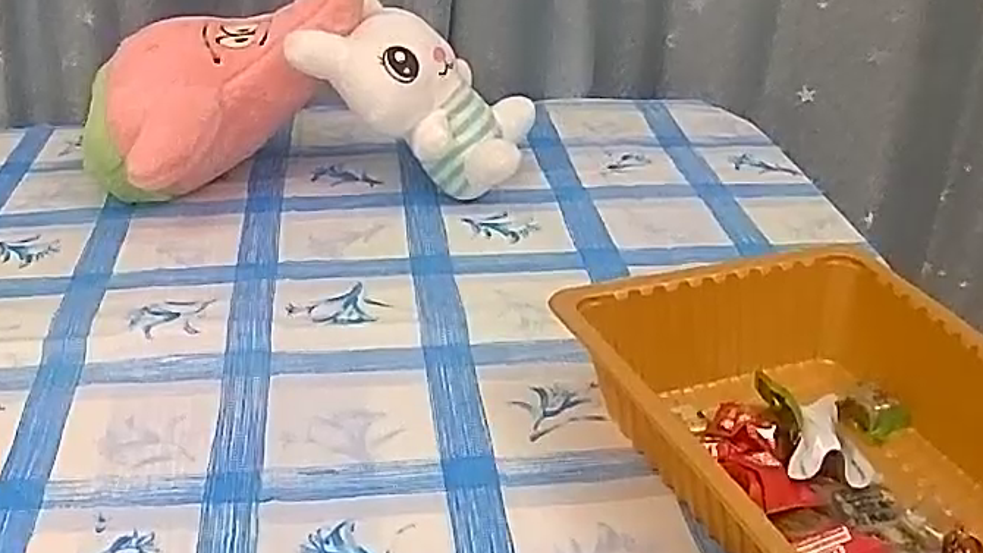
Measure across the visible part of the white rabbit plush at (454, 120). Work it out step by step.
Actual span ≈ 15.9 cm
Endpoints: (350, 33), (515, 171)
Apparent span = √((515 − 350)² + (171 − 33)²) = 215 px
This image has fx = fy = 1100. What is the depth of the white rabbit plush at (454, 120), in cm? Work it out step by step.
Distance from the camera = focal length × actual span / apparent span = 1100 × 15.9 / 215 = 81.3 cm
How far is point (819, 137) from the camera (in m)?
1.159
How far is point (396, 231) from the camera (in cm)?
77.6
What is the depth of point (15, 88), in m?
0.944
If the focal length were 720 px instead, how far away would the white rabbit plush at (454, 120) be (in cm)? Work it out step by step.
Distance from the camera = focal length × actual span / apparent span = 720 × 15.9 / 215 = 53.2 cm
